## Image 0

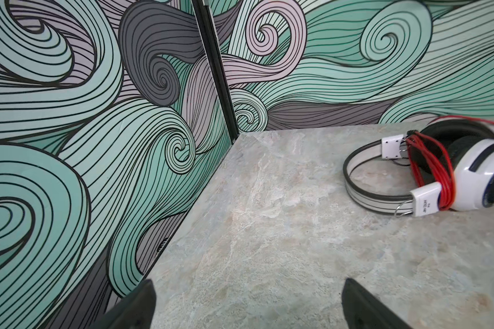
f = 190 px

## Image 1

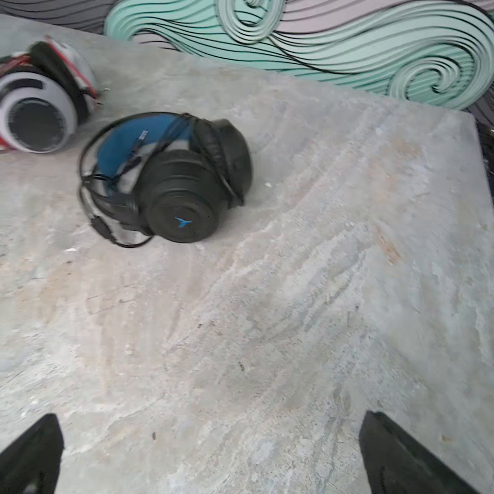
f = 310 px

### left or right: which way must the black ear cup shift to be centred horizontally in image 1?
right

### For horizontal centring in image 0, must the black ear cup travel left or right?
left

